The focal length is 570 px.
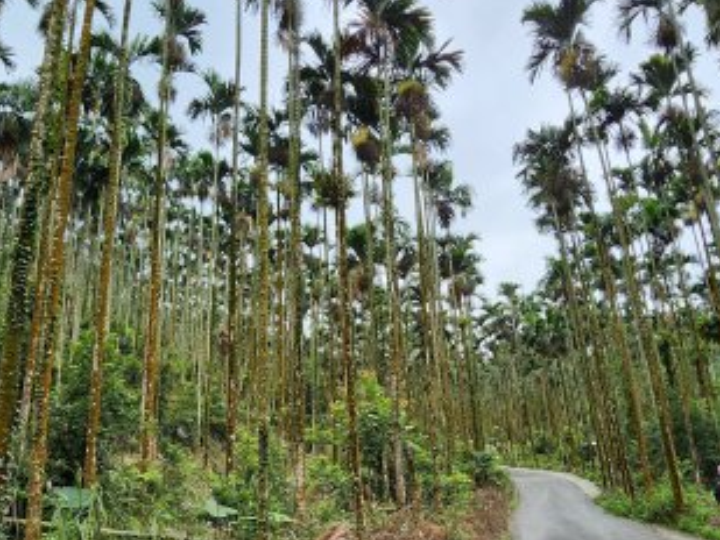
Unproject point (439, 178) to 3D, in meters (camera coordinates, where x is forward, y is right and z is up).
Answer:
(23.61, 3.14, 3.40)

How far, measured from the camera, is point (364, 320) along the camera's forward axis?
144ft

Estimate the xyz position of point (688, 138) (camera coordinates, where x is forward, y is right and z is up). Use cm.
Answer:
(1958, 1067, 403)

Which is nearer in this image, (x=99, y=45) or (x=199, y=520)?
(x=199, y=520)

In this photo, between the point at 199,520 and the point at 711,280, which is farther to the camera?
the point at 711,280

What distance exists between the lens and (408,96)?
624 inches

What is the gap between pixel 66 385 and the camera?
1153cm

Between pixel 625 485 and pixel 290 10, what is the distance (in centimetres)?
2141

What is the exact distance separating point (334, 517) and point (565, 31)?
1734 centimetres

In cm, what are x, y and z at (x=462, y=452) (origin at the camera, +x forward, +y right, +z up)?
(2369, 445, -808)

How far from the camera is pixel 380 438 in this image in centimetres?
1476

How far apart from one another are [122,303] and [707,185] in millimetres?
32227

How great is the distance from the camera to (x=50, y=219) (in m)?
6.94

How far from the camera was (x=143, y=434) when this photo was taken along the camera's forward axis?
1257 centimetres

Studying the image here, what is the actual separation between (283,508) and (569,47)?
17395mm

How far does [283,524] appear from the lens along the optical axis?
815 cm

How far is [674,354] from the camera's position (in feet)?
108

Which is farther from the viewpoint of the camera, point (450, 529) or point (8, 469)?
point (450, 529)

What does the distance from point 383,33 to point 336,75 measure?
2.90 m

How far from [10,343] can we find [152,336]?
837 cm

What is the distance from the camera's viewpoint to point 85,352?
12640 millimetres

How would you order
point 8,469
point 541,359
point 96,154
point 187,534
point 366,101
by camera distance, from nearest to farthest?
point 8,469 < point 187,534 < point 366,101 < point 96,154 < point 541,359

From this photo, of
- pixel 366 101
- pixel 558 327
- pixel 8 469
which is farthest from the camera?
pixel 558 327
